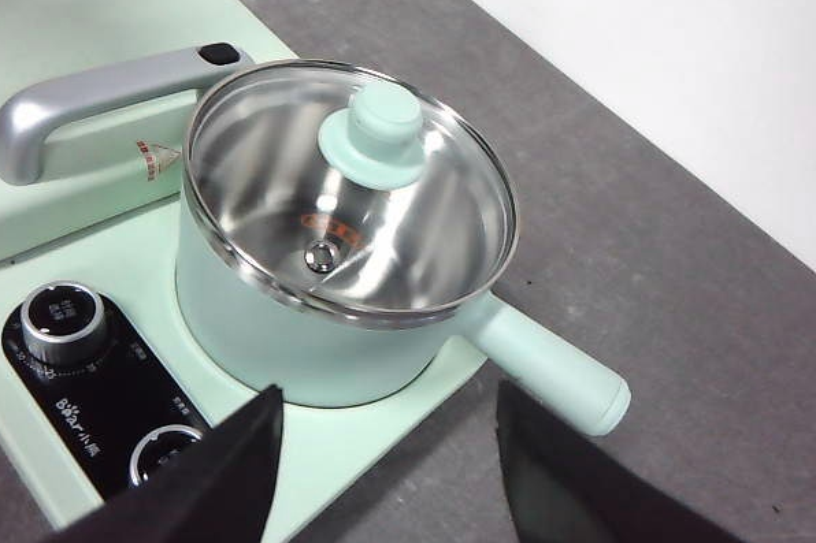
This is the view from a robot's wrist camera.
find the forward offset of the lid located at (358, 230) from the fingertips along the approach axis
~19.8 cm

find the forward offset of the mint-green knob from the fingertips along the approach axis
~15.5 cm

Looking at the image, how far left or right of the fingertips is the mint-green knob?
Left by 0.8 cm

Camera view: the lid located at (358, 230) left or right of the gripper?
Left

Robot, how far up or down in your own frame do you need to shift to line up with the mint-green knob?
Up by 2.3 cm

